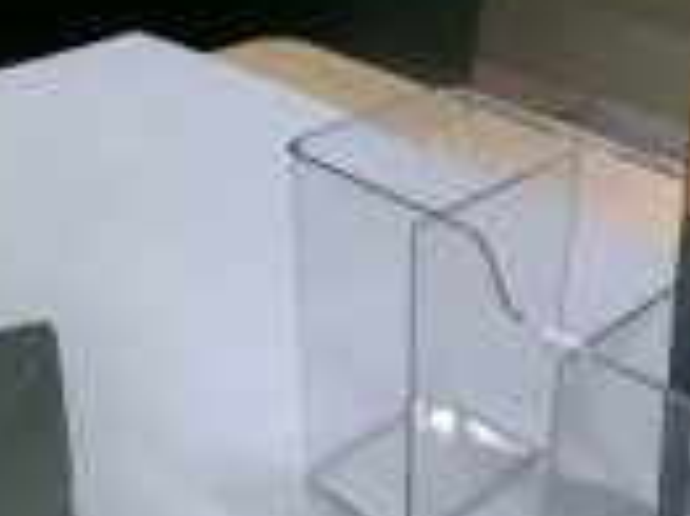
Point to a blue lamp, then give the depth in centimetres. I can't tell, because I don't see any blue lamp.
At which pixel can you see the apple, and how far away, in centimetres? There isn't an apple in this view.
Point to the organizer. [582, 387]
